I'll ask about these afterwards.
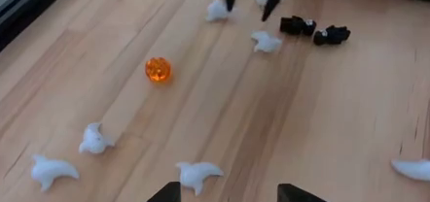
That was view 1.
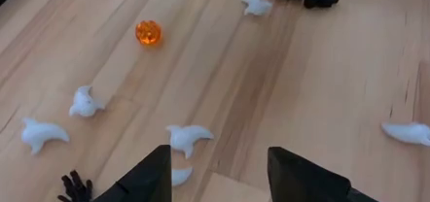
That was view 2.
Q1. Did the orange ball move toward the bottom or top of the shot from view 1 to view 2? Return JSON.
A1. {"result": "top"}

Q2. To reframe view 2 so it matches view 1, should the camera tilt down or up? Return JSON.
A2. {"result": "up"}

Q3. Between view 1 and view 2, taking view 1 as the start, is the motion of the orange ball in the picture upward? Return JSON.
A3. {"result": "yes"}

